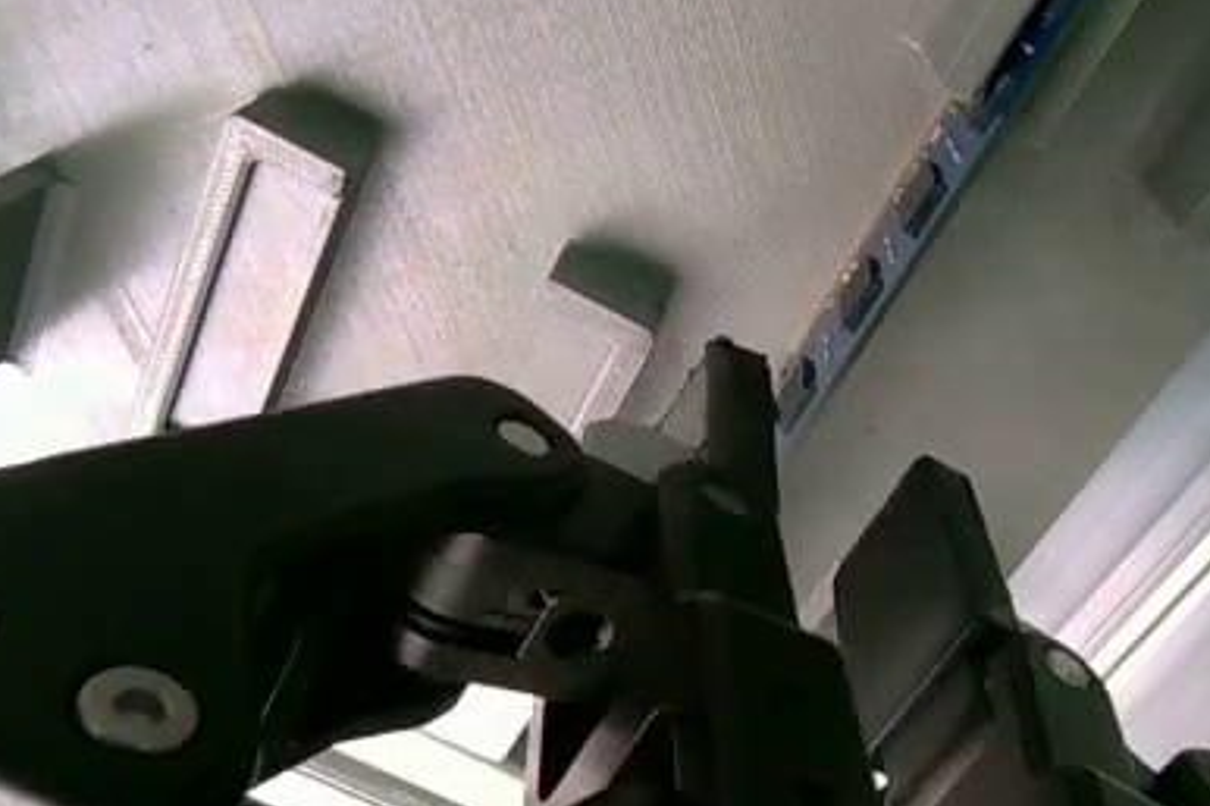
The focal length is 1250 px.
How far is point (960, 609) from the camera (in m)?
0.129
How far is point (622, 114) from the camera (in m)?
0.173
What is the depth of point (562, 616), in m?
0.110
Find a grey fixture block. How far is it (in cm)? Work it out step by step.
Location: (289, 164)
Edge pixels: (185, 246), (319, 298)
Size in the image = sqrt((319 - 185)^2 + (298 - 246)^2) = 144 px
True size ≈ 1.9 cm
Distance from the camera = focal length * true size / size in the image = 1250 * 1.9 / 144 = 16.5 cm
